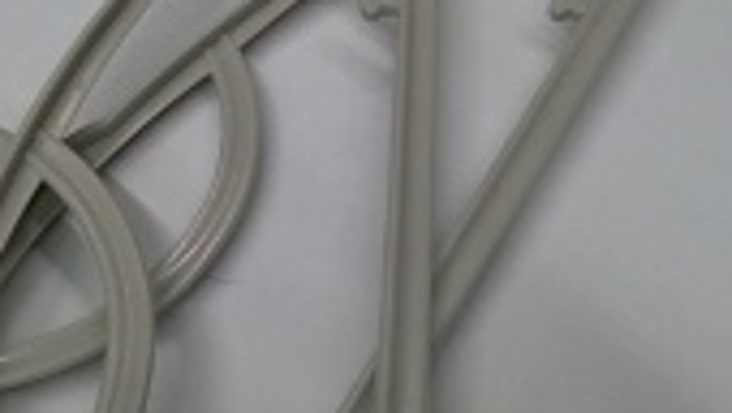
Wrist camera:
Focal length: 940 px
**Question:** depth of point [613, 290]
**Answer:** 21.8 centimetres, roughly.

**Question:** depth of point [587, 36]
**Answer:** 25.2 centimetres, roughly.

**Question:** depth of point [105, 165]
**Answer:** 23.5 centimetres, roughly.

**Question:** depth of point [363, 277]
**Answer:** 21.7 centimetres, roughly.

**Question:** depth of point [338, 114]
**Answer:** 24.7 centimetres, roughly.

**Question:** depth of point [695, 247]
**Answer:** 22.6 centimetres, roughly.

